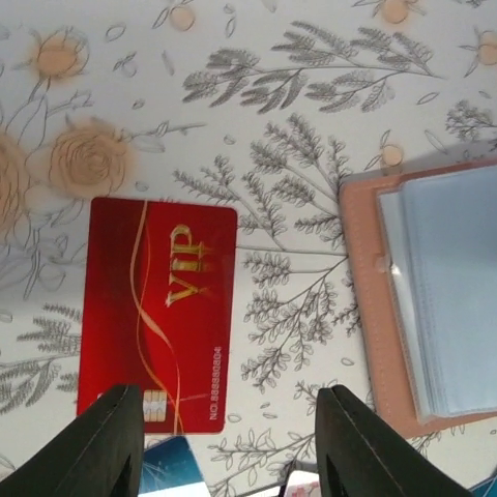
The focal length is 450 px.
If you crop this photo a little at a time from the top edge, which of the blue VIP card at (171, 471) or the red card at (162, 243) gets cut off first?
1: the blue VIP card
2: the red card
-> 2
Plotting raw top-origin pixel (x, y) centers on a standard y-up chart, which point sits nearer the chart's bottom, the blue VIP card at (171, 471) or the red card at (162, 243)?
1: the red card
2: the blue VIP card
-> 1
